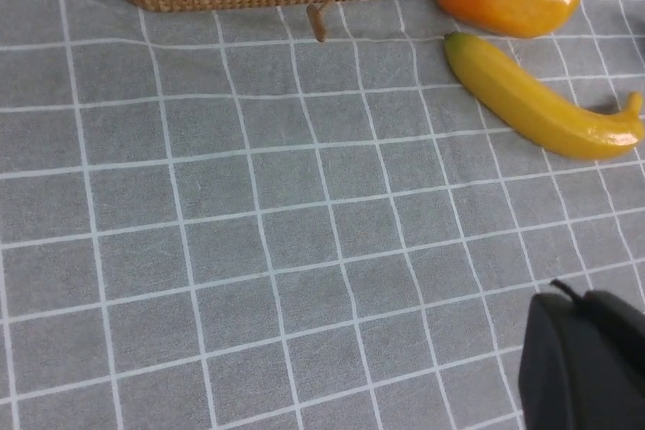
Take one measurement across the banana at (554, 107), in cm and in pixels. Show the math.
True span ~ 16.0 cm
Opposite edges: (454, 73), (643, 138)
Span in the image = sqrt((643 - 454)**2 + (138 - 73)**2) = 200 px
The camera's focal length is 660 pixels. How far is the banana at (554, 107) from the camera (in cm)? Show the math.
Depth = focal length * true span / span in the image = 660 * 16.0 / 200 = 52.8 cm
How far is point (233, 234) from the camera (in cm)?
39.7
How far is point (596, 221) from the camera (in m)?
0.508
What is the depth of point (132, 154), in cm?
39.1
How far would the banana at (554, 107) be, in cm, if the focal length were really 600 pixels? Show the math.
Depth = focal length * true span / span in the image = 600 * 16.0 / 200 = 48.0 cm
